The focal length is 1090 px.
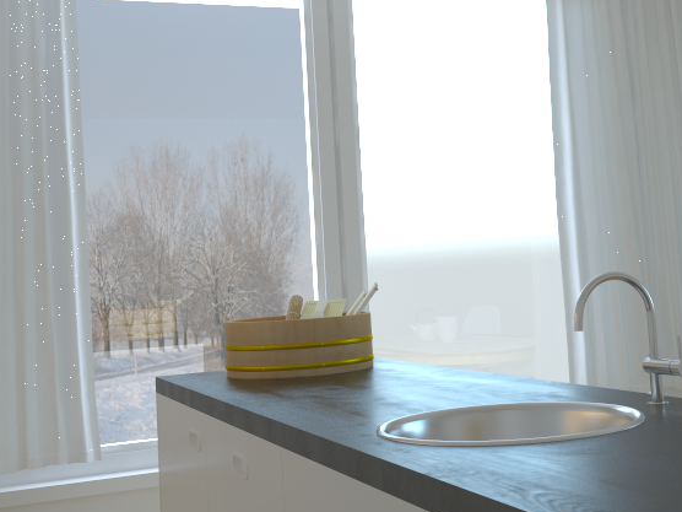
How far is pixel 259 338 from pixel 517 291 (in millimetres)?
2128

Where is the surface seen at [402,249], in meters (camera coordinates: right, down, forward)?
(0.25, -0.03, 4.44)

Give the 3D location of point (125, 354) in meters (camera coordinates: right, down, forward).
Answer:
(-0.77, 0.35, 4.07)

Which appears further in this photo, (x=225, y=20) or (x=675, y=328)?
(x=675, y=328)

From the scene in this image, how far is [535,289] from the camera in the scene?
4.63m

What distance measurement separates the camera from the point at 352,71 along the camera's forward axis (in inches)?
173

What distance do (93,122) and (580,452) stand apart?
3060 millimetres

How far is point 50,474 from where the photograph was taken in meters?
3.95

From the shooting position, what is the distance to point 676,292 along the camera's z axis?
4.64 metres

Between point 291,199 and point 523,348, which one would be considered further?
point 523,348

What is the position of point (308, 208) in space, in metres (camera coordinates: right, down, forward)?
(-0.13, -0.19, 4.31)

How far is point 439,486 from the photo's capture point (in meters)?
1.24

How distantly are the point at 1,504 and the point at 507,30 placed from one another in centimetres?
270

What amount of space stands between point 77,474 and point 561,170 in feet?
7.35

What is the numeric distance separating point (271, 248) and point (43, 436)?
107cm

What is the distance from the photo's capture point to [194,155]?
4.18 metres

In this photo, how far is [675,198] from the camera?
15.4 ft

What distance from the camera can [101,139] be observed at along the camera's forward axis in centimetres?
407

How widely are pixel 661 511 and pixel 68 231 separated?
312 cm

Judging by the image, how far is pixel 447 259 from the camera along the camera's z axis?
177 inches
